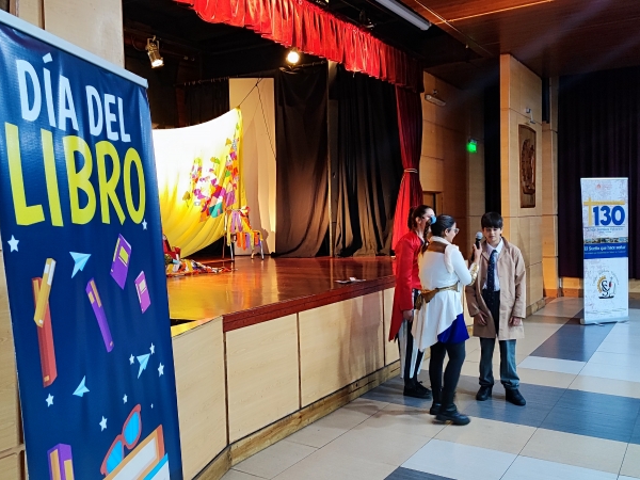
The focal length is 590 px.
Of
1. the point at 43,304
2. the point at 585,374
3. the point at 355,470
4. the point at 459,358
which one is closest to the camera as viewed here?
the point at 43,304

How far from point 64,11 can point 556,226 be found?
789cm

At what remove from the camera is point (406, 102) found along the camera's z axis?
768cm

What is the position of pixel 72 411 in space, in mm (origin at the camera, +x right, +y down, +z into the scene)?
(-530, 366, 1235)

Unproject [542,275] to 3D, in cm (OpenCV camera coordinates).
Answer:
(303, 49, 813)

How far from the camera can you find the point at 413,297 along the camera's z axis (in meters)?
4.05

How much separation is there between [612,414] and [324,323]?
1.82 meters

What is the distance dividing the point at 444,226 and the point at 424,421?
1.18 meters

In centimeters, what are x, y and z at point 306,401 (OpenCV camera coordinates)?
(-8, 99, 361)

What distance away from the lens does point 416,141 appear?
7914mm

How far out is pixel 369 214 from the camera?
811cm

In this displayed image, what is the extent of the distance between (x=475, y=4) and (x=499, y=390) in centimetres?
329

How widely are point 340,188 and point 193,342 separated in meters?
5.45

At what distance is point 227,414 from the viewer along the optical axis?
9.83 ft

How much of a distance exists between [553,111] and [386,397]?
5976mm

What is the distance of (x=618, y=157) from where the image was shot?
8.23m

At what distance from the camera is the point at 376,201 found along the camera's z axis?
26.7ft

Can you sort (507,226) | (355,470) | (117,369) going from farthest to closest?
(507,226) > (355,470) > (117,369)

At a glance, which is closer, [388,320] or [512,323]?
[512,323]

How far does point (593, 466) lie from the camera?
289 cm

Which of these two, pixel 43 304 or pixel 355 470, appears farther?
pixel 355 470

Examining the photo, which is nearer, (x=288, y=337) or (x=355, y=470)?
(x=355, y=470)

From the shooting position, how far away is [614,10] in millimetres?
5444
